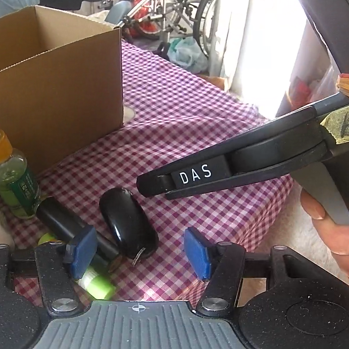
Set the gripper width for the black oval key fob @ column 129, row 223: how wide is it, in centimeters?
roughly 2.7 cm
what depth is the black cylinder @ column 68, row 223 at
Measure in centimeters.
That's 16.5 cm.
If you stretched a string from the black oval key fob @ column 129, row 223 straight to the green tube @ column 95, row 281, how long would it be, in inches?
1.7 in
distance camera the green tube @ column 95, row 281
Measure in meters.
0.142 m or so.
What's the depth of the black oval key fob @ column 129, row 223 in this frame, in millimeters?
About 164 mm.
